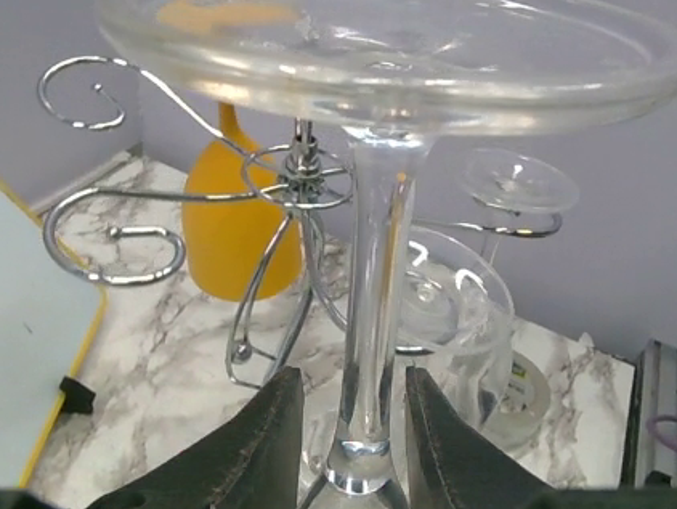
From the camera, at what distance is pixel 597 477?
58.8 centimetres

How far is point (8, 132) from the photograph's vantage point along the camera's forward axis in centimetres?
72.2

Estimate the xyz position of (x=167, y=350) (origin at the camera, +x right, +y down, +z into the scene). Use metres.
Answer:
(-0.169, 0.096, 0.632)

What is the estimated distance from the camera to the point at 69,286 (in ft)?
1.97

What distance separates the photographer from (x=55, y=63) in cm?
74.7

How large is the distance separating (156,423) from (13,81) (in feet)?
1.33

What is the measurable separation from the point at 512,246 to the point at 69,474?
539 millimetres

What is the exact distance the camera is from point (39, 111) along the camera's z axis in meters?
0.75

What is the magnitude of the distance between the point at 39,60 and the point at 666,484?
0.80 metres

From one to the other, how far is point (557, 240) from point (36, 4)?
0.63 metres

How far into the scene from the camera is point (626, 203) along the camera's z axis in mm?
680

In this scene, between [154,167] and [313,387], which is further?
[154,167]

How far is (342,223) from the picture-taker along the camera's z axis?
2.728 feet

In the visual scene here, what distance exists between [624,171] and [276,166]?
0.49 metres

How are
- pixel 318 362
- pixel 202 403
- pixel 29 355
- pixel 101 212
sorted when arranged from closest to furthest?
pixel 29 355, pixel 202 403, pixel 318 362, pixel 101 212

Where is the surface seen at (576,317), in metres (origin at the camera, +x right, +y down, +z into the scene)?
(0.305, 0.080, 0.781)

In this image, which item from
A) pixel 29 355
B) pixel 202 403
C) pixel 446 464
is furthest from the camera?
pixel 202 403

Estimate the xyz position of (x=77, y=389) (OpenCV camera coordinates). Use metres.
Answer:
(-0.222, 0.116, 0.544)

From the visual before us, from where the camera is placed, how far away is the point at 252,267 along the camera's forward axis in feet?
1.41

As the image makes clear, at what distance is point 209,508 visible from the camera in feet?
0.23

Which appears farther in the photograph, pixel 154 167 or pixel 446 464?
pixel 154 167

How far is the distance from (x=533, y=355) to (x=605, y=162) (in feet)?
0.75

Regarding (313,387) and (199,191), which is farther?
(313,387)
